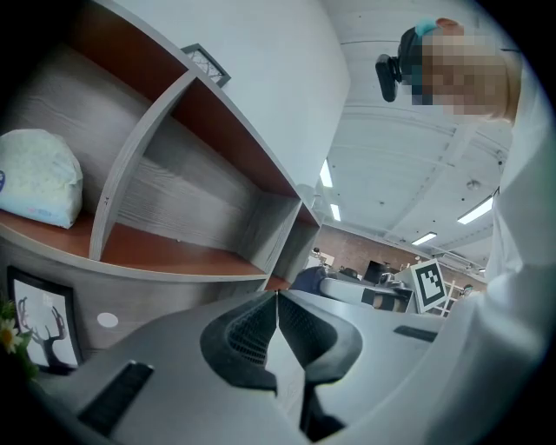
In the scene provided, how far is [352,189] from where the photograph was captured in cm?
260.2

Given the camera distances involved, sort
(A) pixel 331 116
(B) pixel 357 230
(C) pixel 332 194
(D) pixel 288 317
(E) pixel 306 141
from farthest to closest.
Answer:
(B) pixel 357 230 > (C) pixel 332 194 > (A) pixel 331 116 > (E) pixel 306 141 > (D) pixel 288 317

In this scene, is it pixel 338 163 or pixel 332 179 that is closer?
pixel 338 163

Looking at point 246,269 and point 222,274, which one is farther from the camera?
point 246,269

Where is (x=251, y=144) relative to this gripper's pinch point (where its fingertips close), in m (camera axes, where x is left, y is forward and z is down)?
(0.050, 0.071, -0.174)

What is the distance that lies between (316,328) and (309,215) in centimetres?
38.6

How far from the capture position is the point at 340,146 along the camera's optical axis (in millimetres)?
1721

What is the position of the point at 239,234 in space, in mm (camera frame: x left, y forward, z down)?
(115, 370, 31)

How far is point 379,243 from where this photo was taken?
11.645ft

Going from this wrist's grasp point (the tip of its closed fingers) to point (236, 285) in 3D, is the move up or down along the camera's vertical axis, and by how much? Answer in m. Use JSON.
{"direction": "down", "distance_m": 0.118}

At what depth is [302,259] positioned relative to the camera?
53.3 centimetres

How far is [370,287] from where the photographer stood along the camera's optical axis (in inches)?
5.88

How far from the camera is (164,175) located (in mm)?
184

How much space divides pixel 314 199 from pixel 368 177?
7.428 ft

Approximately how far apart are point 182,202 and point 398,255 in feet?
16.30

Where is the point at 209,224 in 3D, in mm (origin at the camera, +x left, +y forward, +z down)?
(164, 289, 3)

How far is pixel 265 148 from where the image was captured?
184 mm

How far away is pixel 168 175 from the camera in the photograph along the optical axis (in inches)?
7.49

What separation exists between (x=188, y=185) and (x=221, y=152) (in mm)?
95

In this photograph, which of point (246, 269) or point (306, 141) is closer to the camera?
point (246, 269)

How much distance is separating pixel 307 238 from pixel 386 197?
2.71 meters

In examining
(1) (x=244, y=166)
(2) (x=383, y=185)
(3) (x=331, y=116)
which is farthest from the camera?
(2) (x=383, y=185)

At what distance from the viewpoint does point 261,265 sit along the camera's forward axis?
0.32 m

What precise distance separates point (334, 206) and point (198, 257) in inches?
148.38

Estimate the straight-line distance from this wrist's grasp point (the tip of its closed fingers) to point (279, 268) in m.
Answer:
0.48

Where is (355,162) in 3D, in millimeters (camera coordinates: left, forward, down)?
(-1276, 1882, -1009)

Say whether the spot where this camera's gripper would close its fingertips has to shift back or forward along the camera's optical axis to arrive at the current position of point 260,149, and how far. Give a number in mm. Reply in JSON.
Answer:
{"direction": "forward", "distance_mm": 77}
